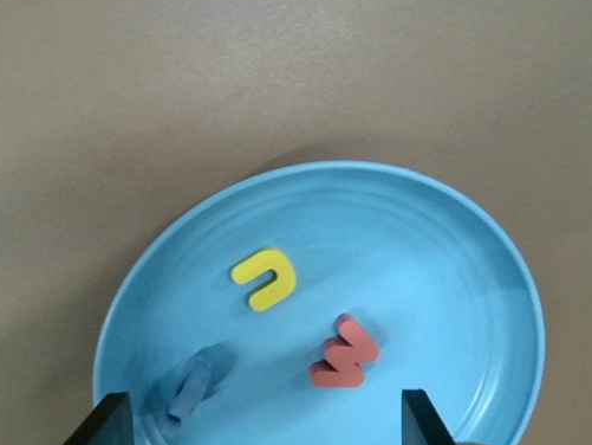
Looking at this shot, is the blurred dark blue letter @ [193, 382] on the left side of the fingertips?
(A) Yes (B) No
Answer:
A
So if the arm pushes the gripper 5 cm forward, do the fingertips end up past the blurred dark blue letter @ [193, 382] or not?
(A) Yes (B) No
Answer:
A
is the robot hand on the right or left of the blue plate @ [427, 253] in this shot?
(A) left (B) right
Answer:
A
